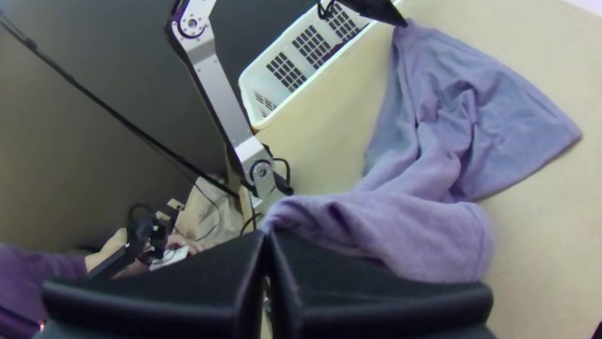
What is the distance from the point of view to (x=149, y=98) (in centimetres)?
157.5

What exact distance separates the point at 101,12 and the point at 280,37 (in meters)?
0.987

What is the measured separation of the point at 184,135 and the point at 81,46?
79.2 centimetres

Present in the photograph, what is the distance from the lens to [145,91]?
60.69 inches

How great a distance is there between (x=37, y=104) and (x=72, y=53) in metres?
0.391

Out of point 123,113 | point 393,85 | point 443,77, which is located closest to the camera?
point 443,77

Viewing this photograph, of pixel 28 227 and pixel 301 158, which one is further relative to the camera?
pixel 28 227

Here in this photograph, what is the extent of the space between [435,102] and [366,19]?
0.719 metres

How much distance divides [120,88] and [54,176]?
31.18 inches

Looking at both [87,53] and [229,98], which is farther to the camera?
[87,53]

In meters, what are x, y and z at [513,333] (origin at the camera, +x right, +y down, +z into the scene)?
(0.236, 0.181, 0.259)

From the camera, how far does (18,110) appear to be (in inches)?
51.26

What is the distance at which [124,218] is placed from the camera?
1.968m

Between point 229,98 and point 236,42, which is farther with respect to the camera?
point 236,42

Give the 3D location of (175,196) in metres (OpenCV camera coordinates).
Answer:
(-0.825, 0.186, 2.004)

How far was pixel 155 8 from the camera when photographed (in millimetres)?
1323

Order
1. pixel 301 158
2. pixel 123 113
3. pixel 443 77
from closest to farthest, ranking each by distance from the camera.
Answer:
pixel 443 77, pixel 301 158, pixel 123 113

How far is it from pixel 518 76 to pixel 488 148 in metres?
0.140

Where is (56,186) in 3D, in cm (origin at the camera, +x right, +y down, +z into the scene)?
(-159.1, 13.5, 165.0)

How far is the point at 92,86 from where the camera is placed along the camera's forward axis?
1419 millimetres

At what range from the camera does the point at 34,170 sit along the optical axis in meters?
1.531

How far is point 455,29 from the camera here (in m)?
0.543

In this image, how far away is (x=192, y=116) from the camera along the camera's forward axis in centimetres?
170.9
